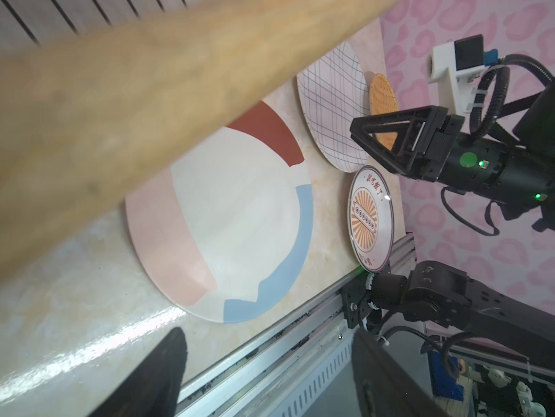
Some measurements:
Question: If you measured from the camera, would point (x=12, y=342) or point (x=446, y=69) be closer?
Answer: point (x=12, y=342)

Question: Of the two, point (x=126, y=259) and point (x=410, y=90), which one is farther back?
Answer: point (x=410, y=90)

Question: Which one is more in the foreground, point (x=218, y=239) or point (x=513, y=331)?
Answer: point (x=218, y=239)

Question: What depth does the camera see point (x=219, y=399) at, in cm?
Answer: 24.2

